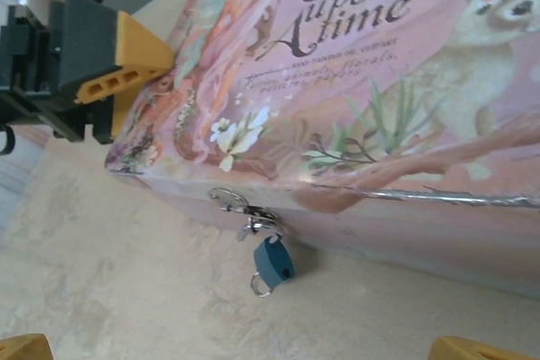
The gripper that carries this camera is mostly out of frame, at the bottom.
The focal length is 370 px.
Question: I need to center on the padlock at x=273, y=262. Shift left or right?
Answer: right

Question: how much to nudge the hand left or right for the tin at x=389, y=108
Answer: right by 4.6 cm

Question: After going 3 cm forward, am I still short of the tin at x=389, y=108?
Answer: yes

Question: The padlock at x=273, y=262 — how far ahead of the fingertips along the approach axis?
Answer: 9.3 cm

Question: Per the end effector's camera, does it need to go up or down to point at the tin at x=389, y=108?
Answer: up

